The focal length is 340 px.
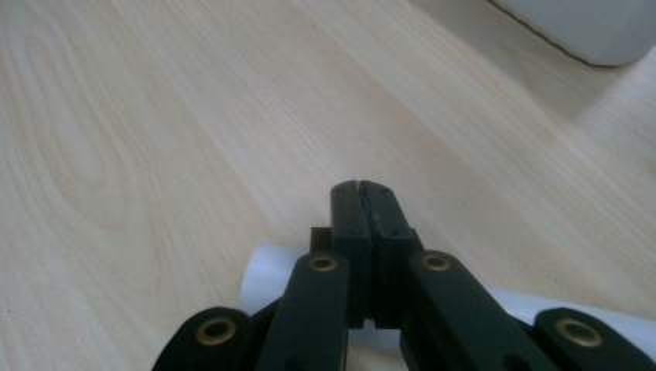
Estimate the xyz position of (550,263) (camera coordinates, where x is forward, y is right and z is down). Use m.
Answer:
(0.125, 0.084, 0.029)

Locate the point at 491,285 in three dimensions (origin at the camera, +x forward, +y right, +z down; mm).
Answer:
(121, 60, 36)

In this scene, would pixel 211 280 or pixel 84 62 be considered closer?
pixel 211 280

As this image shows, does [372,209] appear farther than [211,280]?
No

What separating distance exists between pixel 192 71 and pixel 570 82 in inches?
7.32

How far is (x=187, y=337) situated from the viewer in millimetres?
55

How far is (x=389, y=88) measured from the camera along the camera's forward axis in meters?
0.160

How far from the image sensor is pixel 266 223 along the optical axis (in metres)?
0.130

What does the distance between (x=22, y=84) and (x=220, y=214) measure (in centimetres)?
12.0

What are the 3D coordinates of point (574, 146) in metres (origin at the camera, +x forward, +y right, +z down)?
(0.149, 0.111, -0.018)

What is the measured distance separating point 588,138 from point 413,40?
0.094 metres

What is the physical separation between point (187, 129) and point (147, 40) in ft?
0.205

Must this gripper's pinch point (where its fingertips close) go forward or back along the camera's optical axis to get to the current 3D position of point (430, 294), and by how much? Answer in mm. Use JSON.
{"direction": "back", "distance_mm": 50}

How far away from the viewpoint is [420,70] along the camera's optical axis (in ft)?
0.545

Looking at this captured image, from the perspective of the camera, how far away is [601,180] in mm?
142

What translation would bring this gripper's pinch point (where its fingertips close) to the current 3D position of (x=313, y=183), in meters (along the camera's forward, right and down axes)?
(0.025, -0.014, -0.010)

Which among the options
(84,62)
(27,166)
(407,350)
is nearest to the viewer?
(407,350)

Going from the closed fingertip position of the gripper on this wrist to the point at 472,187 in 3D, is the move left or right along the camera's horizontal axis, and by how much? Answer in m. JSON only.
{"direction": "right", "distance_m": 0.051}

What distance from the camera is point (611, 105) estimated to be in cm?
15.9

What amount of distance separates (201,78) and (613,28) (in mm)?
190

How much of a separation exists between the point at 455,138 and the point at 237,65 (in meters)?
0.109

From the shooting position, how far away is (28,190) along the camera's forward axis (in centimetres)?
13.3

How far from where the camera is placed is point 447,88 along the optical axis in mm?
162

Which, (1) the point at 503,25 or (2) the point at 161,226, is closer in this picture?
(2) the point at 161,226

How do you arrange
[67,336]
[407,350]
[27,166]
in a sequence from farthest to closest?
[27,166]
[67,336]
[407,350]

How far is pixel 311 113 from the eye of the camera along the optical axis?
153mm

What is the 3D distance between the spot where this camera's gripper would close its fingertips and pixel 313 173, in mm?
34
